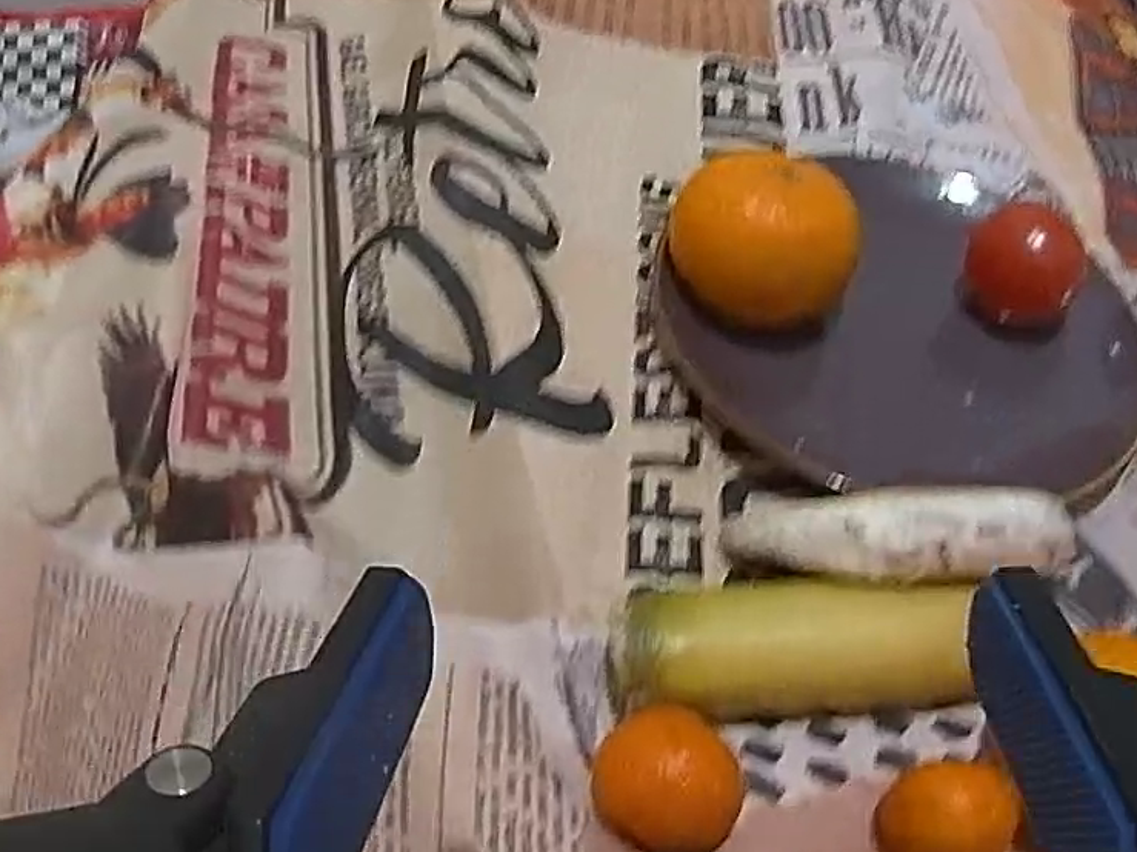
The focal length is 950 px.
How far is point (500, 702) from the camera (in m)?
0.237
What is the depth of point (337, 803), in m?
0.076
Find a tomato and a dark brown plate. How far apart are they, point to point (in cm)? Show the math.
Tomato: at (1023, 266), depth ≈ 34.6 cm
Dark brown plate: at (903, 391), depth ≈ 33.7 cm
Offset in the image plane ≈ 6.8 cm
Depth offset = 34.6 - 33.7 = 0.9 cm
Total distance = √(offset in the image plane² + depth offset²) = √(6.8² + 0.9²) = 6.9 cm
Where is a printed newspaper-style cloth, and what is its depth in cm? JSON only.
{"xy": [305, 308], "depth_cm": 32.4}
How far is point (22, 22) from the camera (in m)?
0.641
